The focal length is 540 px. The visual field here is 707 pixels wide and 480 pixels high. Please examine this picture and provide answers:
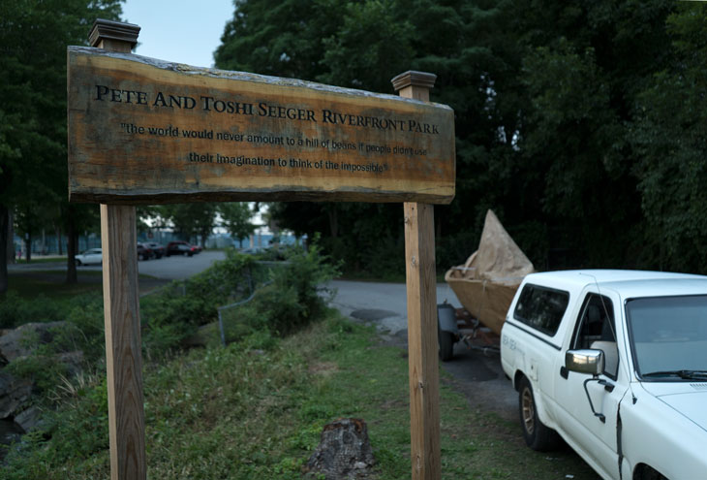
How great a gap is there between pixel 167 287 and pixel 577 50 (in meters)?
14.3

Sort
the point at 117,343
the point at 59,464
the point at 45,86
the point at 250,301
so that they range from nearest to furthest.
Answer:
the point at 117,343 < the point at 59,464 < the point at 250,301 < the point at 45,86

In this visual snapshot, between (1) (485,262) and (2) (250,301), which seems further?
(2) (250,301)

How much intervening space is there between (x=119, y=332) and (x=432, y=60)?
21639 millimetres

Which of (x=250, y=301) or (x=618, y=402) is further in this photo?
(x=250, y=301)

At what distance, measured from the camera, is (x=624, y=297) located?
4.00 m

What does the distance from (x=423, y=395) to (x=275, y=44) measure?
2346 centimetres

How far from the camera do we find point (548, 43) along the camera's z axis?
18.3 meters

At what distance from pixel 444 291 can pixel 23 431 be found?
12.2 metres

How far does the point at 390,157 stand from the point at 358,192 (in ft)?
1.23

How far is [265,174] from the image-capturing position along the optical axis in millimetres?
3184

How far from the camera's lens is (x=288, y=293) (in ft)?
37.1

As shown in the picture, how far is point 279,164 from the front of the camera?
323 cm

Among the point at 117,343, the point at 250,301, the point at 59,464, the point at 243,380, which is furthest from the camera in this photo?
the point at 250,301

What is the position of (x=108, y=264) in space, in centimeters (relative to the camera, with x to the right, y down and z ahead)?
(-126, 12, 278)

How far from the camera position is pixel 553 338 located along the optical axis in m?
4.87

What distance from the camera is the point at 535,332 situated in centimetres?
539

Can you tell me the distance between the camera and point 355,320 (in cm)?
1360

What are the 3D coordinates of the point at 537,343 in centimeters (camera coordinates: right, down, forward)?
(177, 100, 521)

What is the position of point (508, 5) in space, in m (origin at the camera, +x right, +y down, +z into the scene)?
(5.83, -8.78, 20.28)

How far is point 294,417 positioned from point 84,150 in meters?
4.40

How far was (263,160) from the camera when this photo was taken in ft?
10.4

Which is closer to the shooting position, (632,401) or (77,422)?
(632,401)
